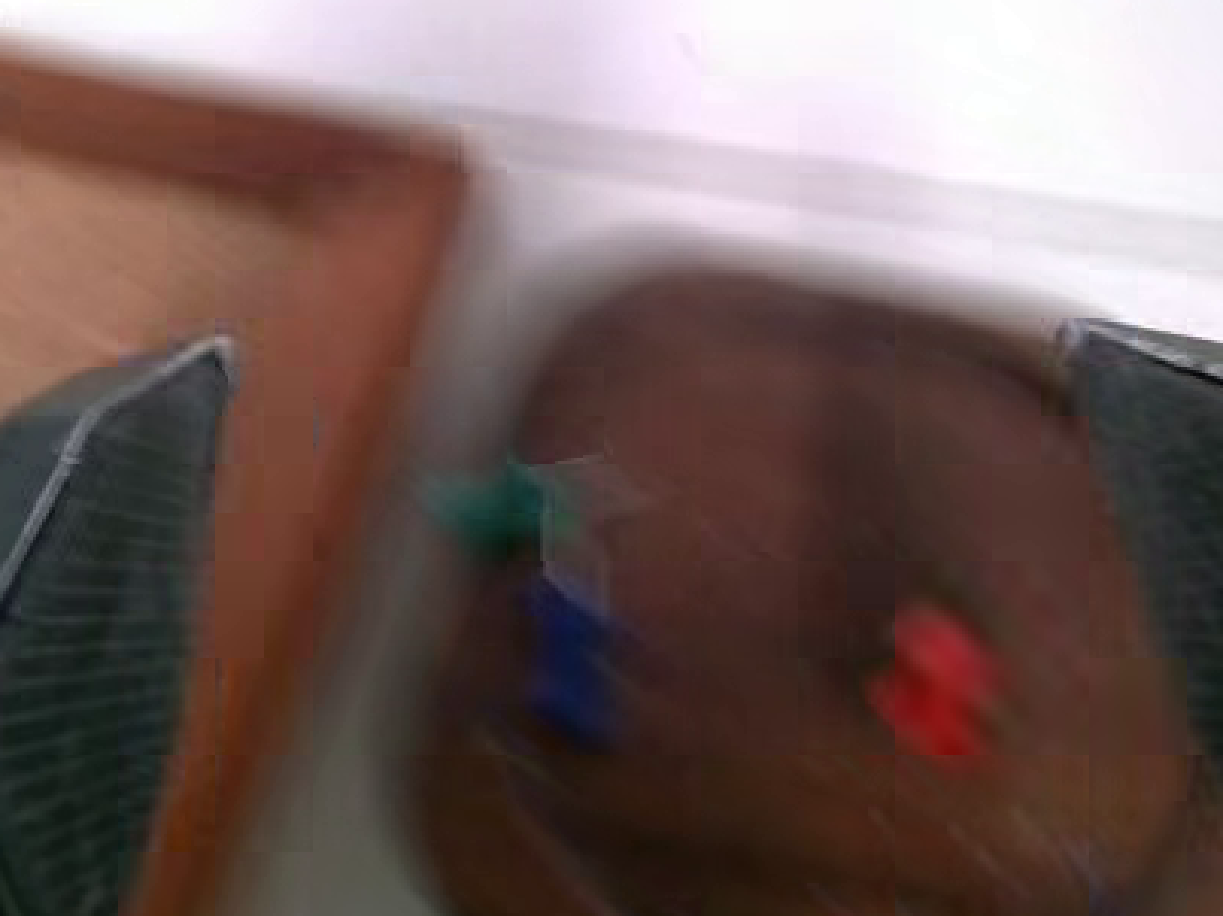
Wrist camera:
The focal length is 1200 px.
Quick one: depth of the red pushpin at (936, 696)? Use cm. The camera is 13.0 cm from the red pushpin at (936, 696).
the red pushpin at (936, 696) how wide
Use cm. It measures about 1.1 cm.
